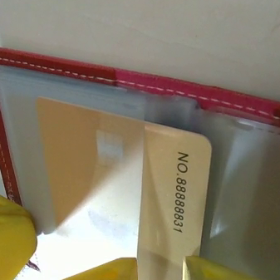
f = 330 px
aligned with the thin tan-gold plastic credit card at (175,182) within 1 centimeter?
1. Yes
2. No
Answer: 2
